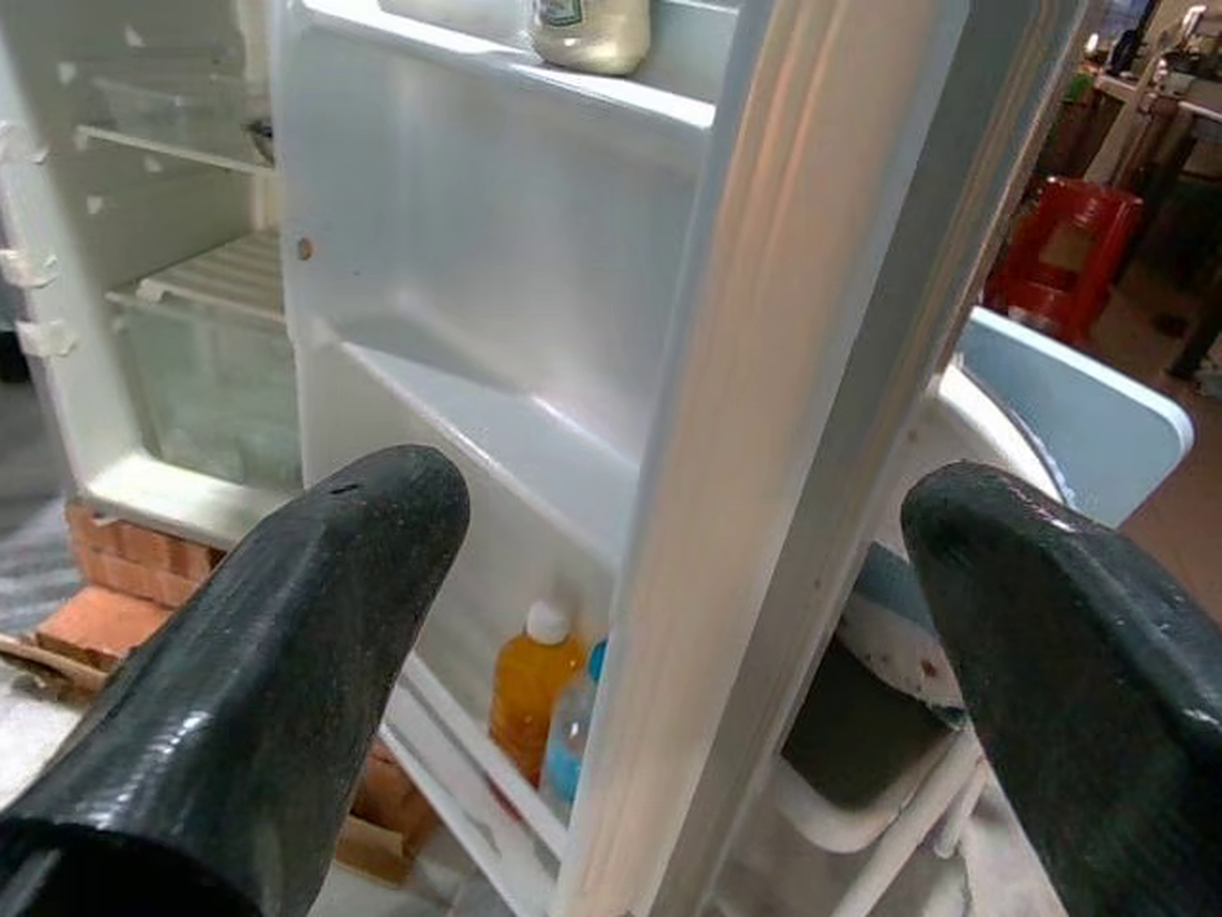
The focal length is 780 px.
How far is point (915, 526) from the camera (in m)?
0.10
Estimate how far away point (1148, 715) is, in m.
0.06
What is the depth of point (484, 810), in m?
0.56
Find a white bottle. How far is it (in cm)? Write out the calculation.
Pixel: (596, 37)
Endpoints: (531, 37), (650, 37)
Size in the image = 650 − 531 = 119 px
Real size ≈ 4.8 cm
Depth = focal length × real size ÷ size in the image = 780 × 4.8 ÷ 119 = 31.5 cm
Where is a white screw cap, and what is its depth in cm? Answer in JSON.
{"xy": [545, 619], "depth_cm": 50.7}
